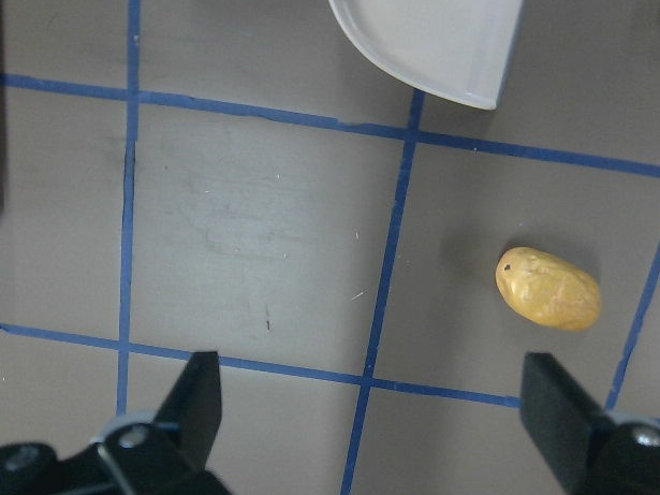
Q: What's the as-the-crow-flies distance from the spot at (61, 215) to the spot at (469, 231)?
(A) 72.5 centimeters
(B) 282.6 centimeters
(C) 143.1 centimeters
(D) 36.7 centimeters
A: D
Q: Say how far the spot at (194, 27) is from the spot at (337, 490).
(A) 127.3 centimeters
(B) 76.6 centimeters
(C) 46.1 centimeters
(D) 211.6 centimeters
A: C
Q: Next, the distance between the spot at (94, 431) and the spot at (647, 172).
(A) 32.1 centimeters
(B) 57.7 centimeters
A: B
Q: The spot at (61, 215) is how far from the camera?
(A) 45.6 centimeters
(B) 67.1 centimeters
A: A
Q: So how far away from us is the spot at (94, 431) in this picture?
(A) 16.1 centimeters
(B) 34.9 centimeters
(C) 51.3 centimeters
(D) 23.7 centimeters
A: C
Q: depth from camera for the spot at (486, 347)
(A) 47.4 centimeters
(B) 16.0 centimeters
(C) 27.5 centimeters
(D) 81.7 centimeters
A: A
